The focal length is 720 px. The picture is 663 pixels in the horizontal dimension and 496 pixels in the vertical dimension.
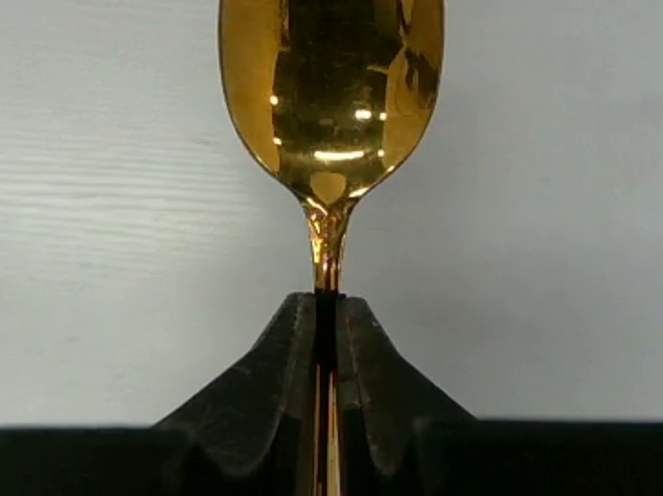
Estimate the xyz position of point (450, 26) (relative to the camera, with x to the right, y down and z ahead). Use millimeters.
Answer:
(44, -82, 262)

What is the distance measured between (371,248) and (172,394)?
8.6 centimetres

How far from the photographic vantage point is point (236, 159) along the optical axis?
25.3cm

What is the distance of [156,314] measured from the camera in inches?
9.83

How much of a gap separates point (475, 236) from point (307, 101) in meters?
0.145

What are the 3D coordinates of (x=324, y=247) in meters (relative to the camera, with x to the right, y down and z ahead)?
(-0.001, 0.000, 0.141)

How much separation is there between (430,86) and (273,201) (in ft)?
0.405

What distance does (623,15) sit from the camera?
271mm

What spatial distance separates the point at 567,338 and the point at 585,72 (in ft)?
0.329

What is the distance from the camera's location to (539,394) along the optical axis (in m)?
0.268

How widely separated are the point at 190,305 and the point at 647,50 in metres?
0.196

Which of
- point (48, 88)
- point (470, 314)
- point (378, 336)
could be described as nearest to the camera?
point (378, 336)

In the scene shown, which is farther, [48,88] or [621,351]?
[621,351]

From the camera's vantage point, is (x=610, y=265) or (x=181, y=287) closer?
(x=181, y=287)

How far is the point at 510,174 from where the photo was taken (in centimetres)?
26.5

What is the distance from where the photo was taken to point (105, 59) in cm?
24.6

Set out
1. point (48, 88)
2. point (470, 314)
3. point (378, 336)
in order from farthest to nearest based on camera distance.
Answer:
point (470, 314)
point (48, 88)
point (378, 336)

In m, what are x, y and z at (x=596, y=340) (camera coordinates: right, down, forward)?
(0.099, 0.034, 0.271)

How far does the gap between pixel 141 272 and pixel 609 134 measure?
17.9 cm

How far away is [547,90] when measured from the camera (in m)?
0.267

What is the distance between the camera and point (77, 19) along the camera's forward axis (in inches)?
9.63

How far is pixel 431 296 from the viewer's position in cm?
26.2
